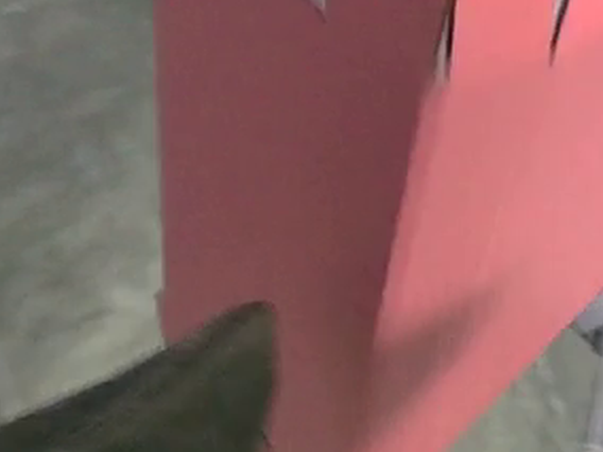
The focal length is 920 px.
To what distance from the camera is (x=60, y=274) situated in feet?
1.375

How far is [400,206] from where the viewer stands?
0.476 ft

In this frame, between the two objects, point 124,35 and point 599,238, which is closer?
point 599,238

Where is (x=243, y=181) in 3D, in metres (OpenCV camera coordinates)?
(-0.010, -0.009, 0.180)

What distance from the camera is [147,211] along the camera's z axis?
0.478 meters

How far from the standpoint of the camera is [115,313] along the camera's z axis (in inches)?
16.87

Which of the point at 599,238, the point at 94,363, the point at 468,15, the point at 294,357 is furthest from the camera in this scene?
the point at 94,363

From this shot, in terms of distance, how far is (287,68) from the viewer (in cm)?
15.1

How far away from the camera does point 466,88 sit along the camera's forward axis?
0.132 m

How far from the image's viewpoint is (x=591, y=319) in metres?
0.792

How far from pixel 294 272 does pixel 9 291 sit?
244 mm

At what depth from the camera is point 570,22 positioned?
140 millimetres

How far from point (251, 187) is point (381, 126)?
4.5 centimetres

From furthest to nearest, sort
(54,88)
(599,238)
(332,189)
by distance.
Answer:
(54,88)
(599,238)
(332,189)

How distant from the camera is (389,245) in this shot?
151mm

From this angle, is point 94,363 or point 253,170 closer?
point 253,170

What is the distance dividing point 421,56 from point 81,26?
0.427 m

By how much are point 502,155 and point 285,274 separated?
0.170 ft

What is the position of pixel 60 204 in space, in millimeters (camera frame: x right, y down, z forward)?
(-102, -10, 442)

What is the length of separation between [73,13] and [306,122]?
15.76 inches

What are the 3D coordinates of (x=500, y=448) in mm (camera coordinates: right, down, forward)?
(124, 140, 566)

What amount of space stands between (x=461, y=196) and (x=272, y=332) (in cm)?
3.8

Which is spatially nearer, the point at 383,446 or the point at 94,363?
the point at 383,446
